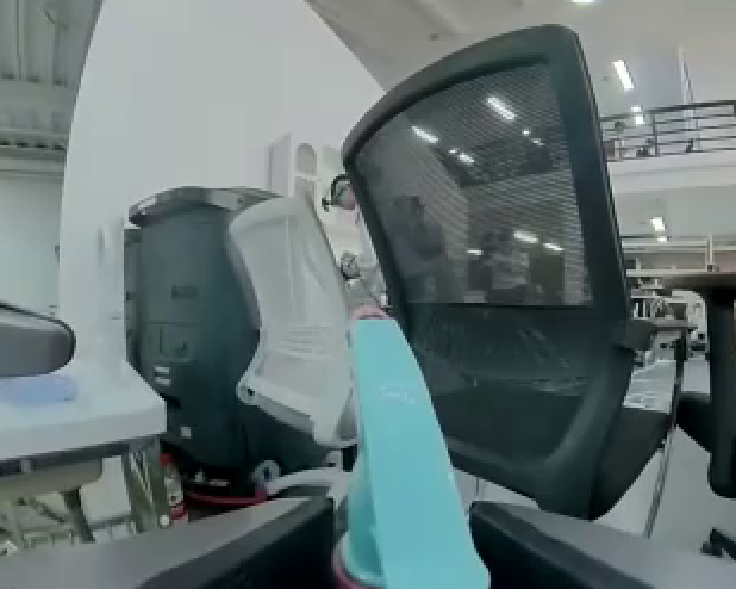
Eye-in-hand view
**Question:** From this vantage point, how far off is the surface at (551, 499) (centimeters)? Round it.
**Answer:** 37

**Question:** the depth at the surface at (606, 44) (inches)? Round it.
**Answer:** 170

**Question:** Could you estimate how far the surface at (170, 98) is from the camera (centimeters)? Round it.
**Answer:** 186

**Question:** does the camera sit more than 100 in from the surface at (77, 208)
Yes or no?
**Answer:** no

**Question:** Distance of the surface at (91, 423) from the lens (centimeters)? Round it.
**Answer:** 50

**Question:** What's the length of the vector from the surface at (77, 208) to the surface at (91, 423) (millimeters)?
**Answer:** 1326

